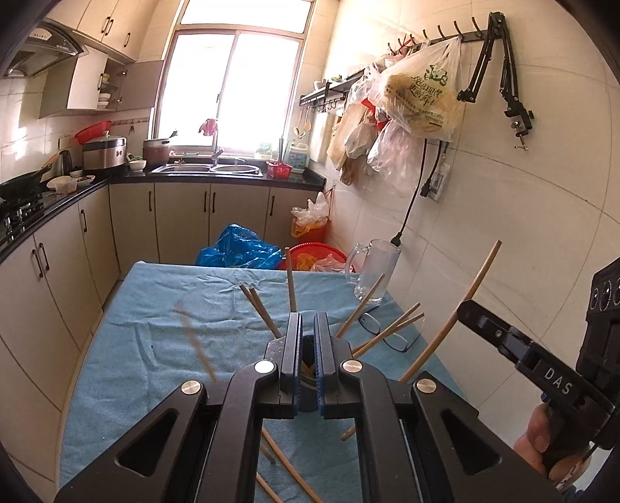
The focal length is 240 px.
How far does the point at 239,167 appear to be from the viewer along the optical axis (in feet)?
5.133

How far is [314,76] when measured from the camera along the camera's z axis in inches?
60.49

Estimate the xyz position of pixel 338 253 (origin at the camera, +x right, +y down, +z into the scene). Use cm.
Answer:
(13.2, -2.1, 105.7)

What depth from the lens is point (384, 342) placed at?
47.4 centimetres

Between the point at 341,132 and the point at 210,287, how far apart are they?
0.976m

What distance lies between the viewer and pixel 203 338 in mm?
388

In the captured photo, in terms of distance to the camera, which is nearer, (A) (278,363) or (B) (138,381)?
(A) (278,363)

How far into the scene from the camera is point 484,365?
1.417 feet

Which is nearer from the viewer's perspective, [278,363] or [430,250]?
[278,363]

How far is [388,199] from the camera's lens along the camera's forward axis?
0.861m

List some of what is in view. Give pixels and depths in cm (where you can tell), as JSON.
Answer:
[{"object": "blue table cloth", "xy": [155, 310], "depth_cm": 40.8}, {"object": "dark utensil holder", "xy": [308, 372]}, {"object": "blurred chopstick", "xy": [194, 341], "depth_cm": 37.5}]

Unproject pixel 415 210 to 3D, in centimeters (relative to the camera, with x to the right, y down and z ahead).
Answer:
(35.3, -15.7, 72.2)

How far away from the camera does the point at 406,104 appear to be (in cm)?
48.2

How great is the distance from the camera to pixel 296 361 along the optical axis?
0.275 ft

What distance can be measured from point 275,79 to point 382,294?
1902mm

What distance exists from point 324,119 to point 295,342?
164.6 centimetres

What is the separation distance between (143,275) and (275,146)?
1.590 m
